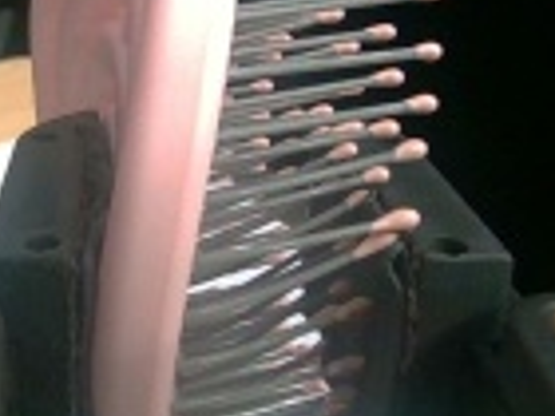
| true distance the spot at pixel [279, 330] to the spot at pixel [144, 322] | 1.7 cm |
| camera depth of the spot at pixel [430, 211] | 8.9 cm |
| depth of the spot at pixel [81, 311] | 7.9 cm |
